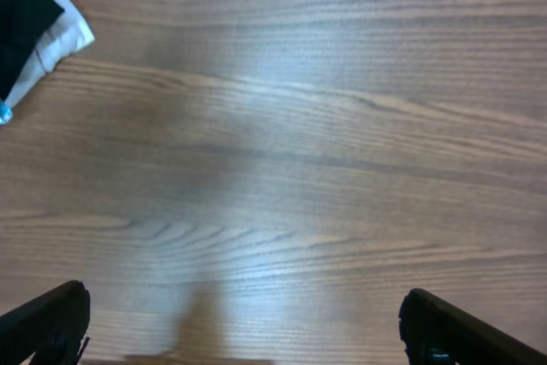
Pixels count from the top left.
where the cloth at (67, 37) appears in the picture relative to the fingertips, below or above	above
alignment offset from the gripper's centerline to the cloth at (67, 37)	left by 160 mm, up by 61 mm
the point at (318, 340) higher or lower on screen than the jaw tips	lower
